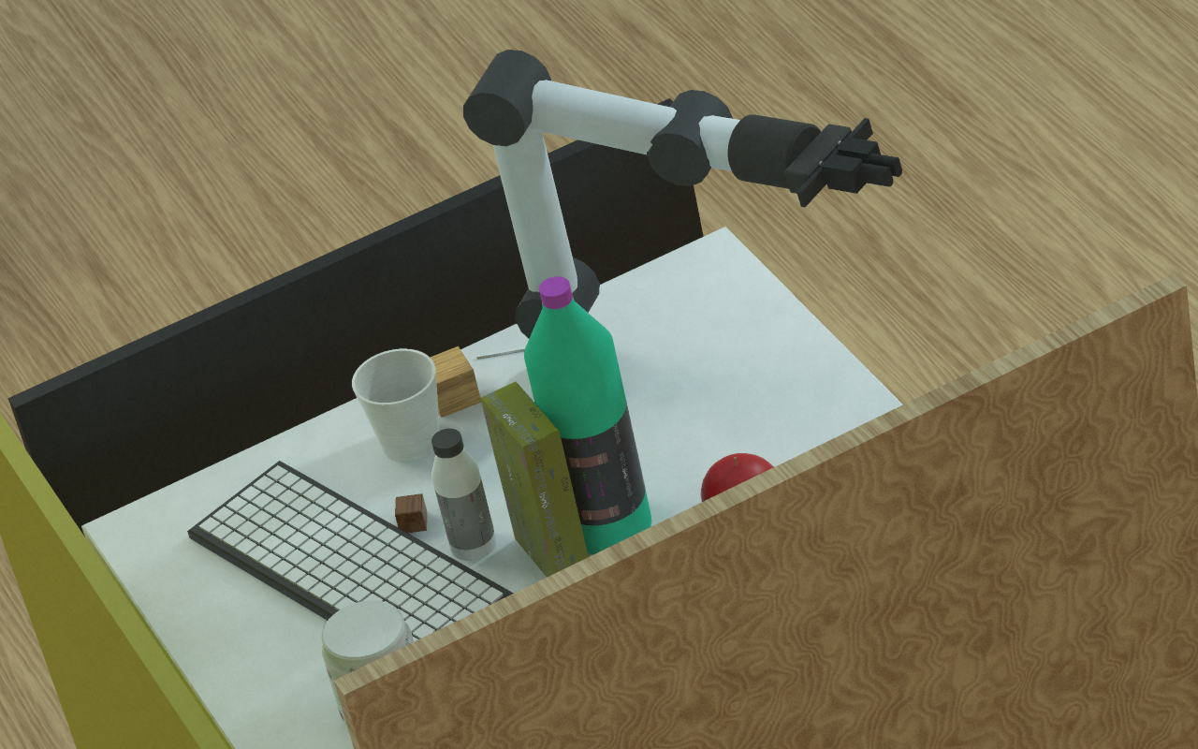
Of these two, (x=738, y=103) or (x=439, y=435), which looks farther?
(x=738, y=103)

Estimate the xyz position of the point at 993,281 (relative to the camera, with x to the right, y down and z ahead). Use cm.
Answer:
(51.1, -12.1, 525.2)

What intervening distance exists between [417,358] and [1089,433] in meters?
0.967

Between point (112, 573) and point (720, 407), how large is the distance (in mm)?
646

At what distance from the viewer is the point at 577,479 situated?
13.054 feet

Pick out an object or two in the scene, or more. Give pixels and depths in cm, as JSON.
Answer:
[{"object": "bottle", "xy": [461, 498], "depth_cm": 401.4}, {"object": "keyboard", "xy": [339, 553], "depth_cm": 408.7}]

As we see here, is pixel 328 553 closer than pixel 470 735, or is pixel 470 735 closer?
pixel 470 735

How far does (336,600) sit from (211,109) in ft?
6.368

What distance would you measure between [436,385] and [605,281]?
0.385 metres

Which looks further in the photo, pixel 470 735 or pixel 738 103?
pixel 738 103

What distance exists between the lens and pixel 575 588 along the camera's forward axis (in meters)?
3.251

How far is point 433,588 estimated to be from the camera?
402.0 cm

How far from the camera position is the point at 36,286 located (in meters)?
5.595

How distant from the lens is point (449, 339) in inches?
174.81

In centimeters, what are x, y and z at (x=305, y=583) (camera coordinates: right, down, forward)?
(-29.4, 20.9, 405.8)

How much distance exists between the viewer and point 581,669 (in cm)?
330.3

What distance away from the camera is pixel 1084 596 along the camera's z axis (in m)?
3.545

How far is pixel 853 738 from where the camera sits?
11.483 ft
